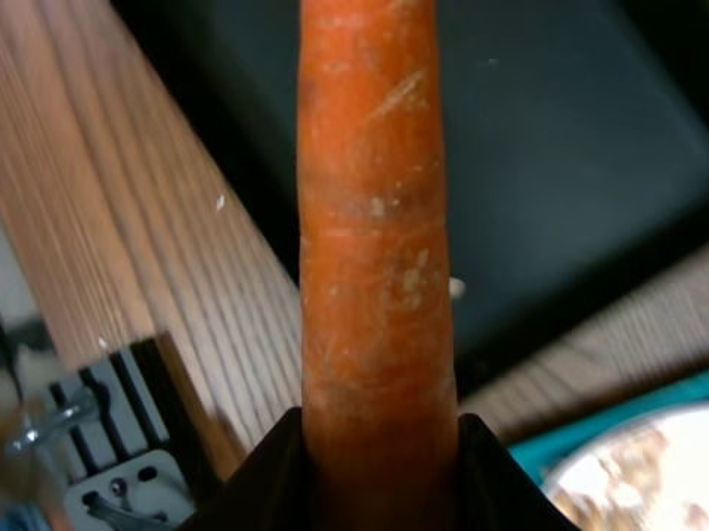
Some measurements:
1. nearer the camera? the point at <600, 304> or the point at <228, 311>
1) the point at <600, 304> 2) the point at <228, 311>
1
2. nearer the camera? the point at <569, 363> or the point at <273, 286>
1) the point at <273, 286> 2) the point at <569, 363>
2
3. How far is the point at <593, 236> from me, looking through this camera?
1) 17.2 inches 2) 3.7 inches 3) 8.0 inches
3
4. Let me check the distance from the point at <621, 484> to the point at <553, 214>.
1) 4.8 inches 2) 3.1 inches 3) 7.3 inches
1
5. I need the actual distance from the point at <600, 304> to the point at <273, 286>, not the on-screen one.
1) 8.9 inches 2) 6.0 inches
2
